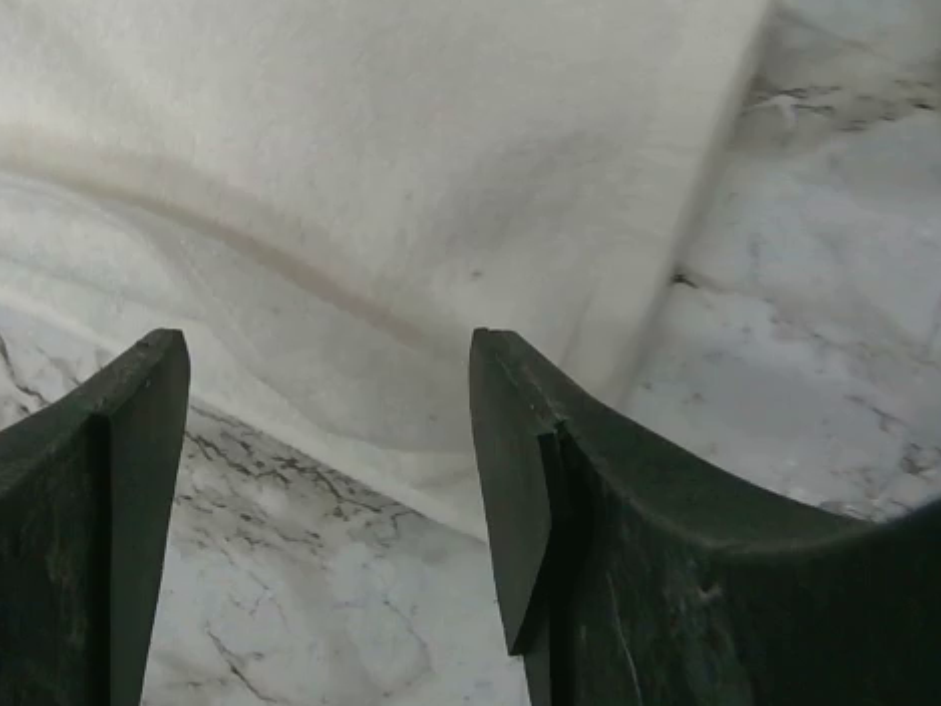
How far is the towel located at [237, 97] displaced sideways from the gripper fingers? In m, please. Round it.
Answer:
left: 0.03 m
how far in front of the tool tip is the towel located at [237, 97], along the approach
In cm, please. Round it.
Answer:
about 10 cm
